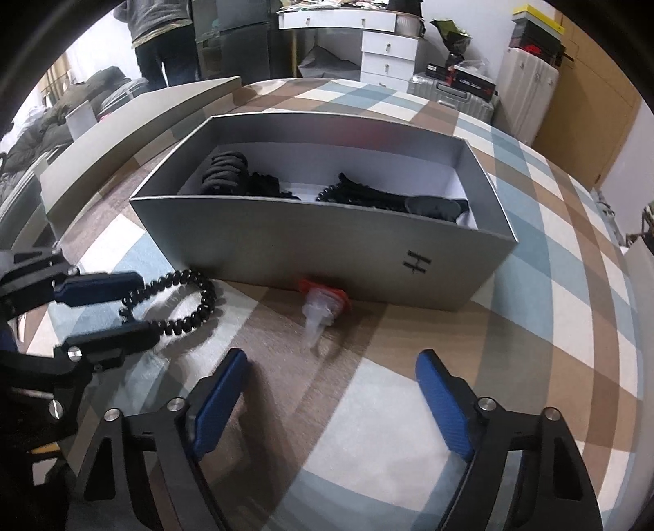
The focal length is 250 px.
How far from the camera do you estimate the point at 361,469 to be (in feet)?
0.304

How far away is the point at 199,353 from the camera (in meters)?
0.117

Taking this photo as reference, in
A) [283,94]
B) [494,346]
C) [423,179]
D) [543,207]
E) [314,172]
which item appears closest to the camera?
[494,346]

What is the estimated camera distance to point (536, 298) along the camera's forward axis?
0.145m

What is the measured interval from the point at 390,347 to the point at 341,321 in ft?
0.095

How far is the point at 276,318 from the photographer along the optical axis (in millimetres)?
131

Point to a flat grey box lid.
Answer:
(135, 123)

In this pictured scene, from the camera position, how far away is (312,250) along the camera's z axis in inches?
4.25

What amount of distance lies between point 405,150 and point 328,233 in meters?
0.093

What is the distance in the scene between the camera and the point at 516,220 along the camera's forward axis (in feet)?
0.624

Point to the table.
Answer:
(572, 286)

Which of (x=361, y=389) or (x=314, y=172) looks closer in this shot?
(x=361, y=389)

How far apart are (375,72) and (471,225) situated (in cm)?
165.2

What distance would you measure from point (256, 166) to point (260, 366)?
0.483 ft

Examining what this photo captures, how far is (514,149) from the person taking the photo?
0.963 ft

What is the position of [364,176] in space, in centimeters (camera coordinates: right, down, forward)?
(2.2, -7.8, 17.1)

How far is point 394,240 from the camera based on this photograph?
9.6cm

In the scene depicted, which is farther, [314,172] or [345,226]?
[314,172]

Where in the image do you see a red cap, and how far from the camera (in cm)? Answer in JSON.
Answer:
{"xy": [321, 304], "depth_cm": 11.9}

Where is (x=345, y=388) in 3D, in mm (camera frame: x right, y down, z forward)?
(5, 50, 114)
